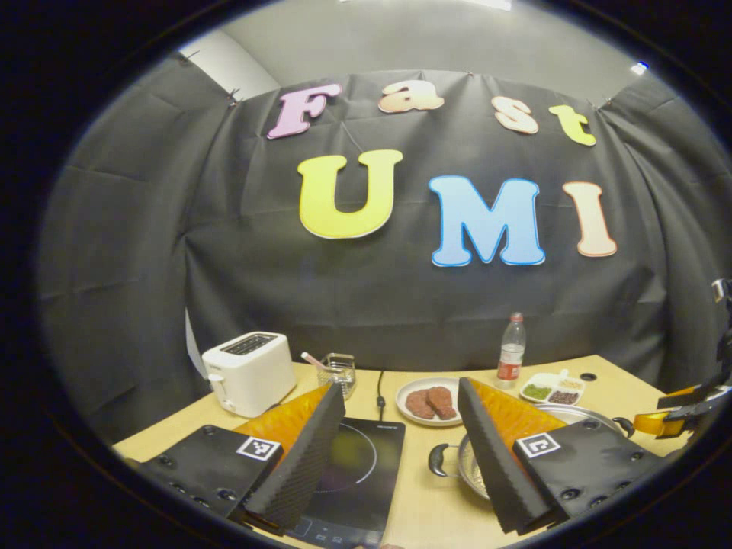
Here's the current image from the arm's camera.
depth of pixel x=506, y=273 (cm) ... 65.2
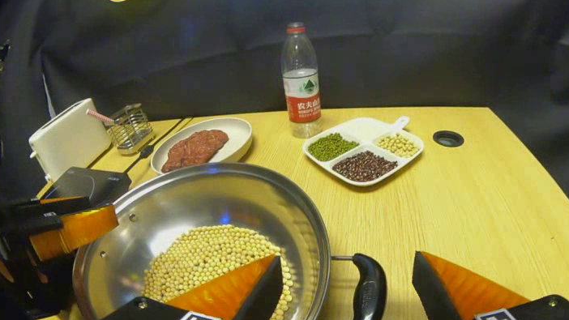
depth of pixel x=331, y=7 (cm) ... 44.0
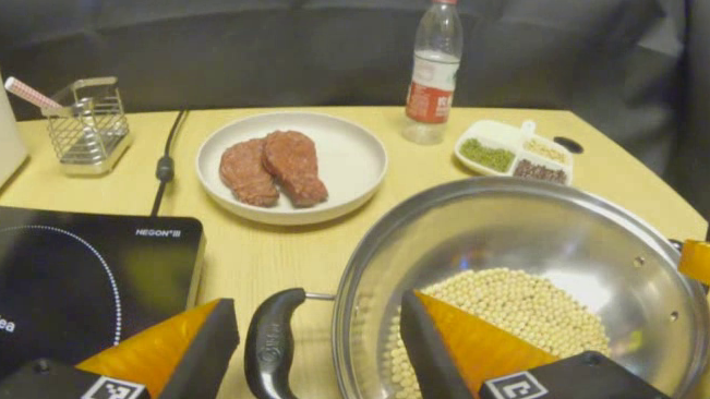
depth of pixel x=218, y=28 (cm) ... 43.7
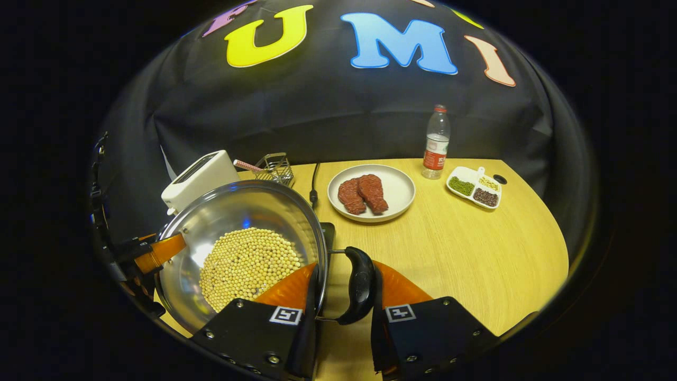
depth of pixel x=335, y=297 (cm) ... 21.9
